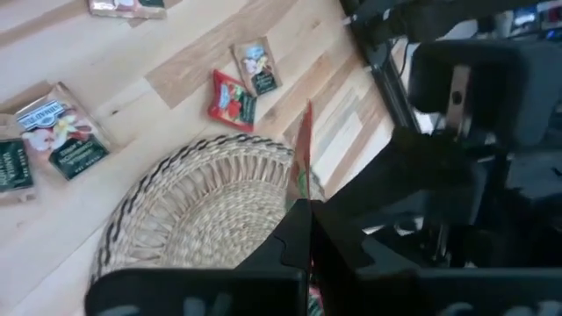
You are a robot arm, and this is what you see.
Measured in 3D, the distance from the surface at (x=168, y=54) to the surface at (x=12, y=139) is seventeen centimetres.
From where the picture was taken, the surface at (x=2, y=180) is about twenty-three centimetres away.
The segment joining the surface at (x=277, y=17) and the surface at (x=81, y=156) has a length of thirty-three centimetres.
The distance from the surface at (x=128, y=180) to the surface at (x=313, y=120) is thirty-one centimetres.
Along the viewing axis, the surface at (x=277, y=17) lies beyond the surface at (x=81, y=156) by seventeen centimetres.
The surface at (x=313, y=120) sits fifty centimetres from the camera.
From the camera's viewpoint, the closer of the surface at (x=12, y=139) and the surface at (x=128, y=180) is the surface at (x=12, y=139).
